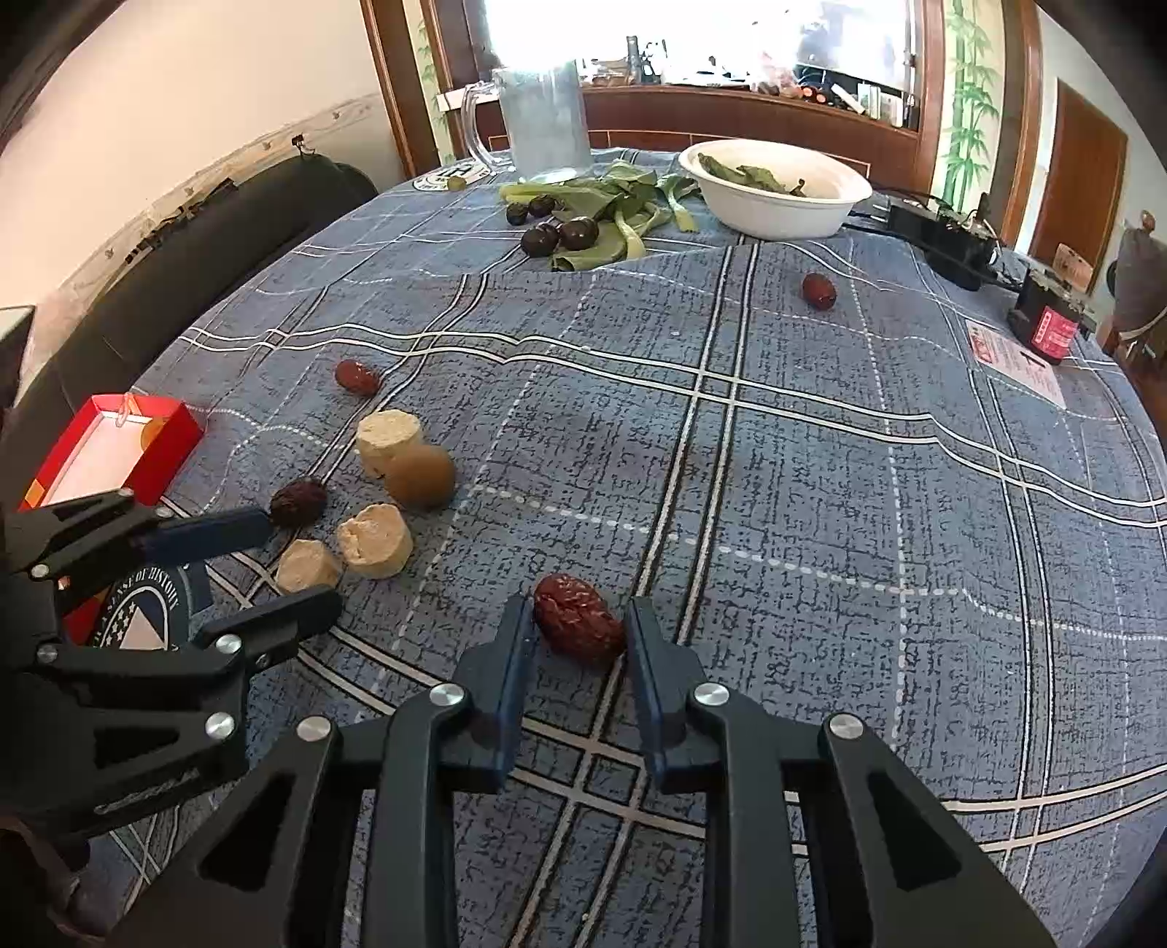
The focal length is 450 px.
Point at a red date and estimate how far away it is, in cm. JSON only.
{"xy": [579, 617], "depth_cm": 11.3}
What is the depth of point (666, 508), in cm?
14.9
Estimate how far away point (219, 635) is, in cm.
8.9
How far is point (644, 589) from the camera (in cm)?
13.2
